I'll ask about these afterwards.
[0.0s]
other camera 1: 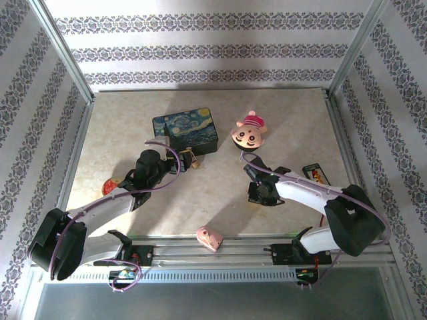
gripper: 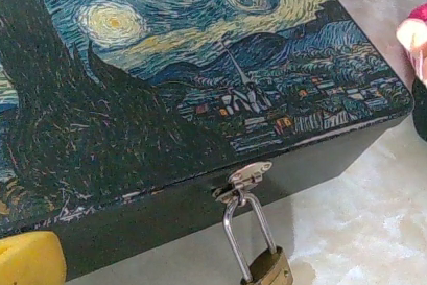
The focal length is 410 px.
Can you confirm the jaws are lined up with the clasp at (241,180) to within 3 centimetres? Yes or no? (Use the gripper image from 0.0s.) No.
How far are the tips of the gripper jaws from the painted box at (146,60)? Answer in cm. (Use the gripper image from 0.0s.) Around 12.6 centimetres.
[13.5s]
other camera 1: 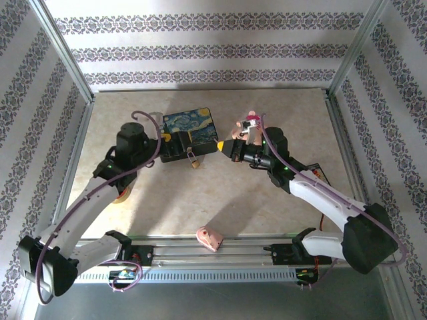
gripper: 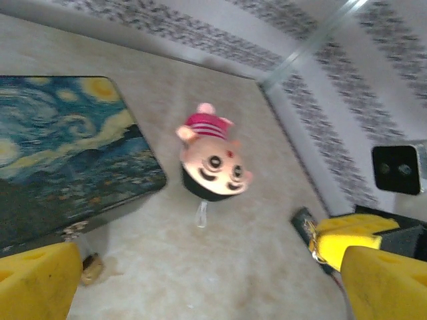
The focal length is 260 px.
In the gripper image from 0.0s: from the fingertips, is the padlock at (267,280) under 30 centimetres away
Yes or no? Yes.
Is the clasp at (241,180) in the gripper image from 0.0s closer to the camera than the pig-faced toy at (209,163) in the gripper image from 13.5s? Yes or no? Yes.
